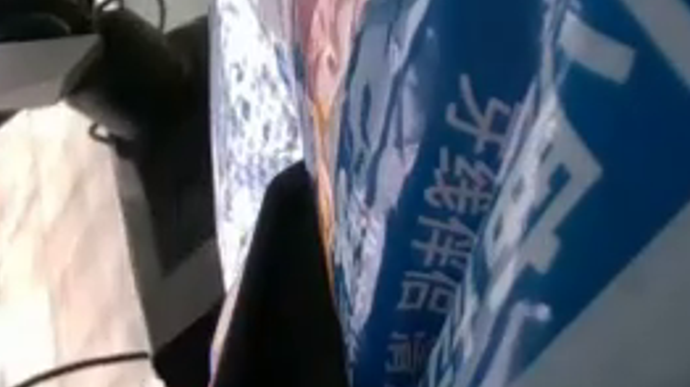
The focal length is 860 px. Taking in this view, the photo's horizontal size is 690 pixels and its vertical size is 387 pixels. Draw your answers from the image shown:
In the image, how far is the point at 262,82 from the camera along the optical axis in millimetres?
133

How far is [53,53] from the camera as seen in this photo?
0.567 metres

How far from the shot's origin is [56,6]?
1.845 ft

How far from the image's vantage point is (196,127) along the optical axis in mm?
623

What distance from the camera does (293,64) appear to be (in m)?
0.117

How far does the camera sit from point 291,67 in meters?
0.119

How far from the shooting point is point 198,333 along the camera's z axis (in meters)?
0.560

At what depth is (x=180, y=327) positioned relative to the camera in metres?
0.571
